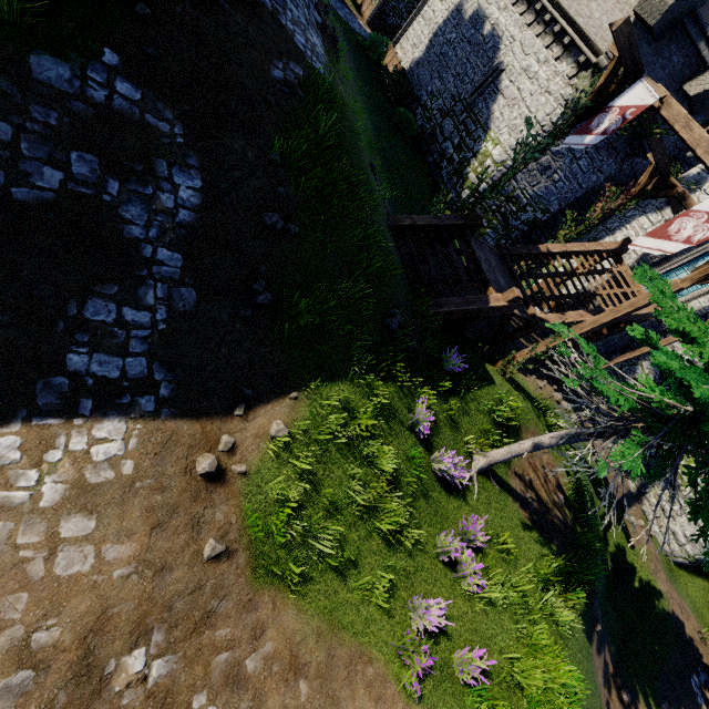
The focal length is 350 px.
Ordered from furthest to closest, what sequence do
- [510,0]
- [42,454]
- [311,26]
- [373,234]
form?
[510,0] > [311,26] > [373,234] > [42,454]

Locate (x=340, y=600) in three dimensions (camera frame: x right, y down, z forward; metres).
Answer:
(-0.21, 3.80, 5.46)

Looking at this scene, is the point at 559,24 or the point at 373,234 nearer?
the point at 373,234

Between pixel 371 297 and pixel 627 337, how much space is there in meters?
15.0

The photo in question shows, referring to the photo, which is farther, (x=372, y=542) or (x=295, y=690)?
(x=372, y=542)

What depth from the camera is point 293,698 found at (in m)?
4.48

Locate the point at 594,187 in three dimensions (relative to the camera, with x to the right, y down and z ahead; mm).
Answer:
(13045, -9068, 19281)

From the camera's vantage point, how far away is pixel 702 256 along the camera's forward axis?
15.2 metres

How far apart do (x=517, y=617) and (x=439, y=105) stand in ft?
81.8

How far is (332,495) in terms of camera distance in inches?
229

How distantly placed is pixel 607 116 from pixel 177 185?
10.8 metres

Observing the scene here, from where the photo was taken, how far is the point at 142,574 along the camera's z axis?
13.1 feet

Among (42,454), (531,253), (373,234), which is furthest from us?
(531,253)

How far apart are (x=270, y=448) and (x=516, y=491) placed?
7.45 m

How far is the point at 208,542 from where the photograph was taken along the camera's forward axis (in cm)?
454

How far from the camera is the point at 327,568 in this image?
5.54 meters

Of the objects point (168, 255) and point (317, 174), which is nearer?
point (168, 255)

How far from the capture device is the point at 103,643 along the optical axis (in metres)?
3.61

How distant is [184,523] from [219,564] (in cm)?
73

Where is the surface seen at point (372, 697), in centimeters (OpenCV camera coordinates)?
(25, 477, 493)

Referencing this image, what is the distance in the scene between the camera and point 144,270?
4.85 metres

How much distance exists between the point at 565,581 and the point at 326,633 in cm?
664

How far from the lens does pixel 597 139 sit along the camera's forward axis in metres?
9.43
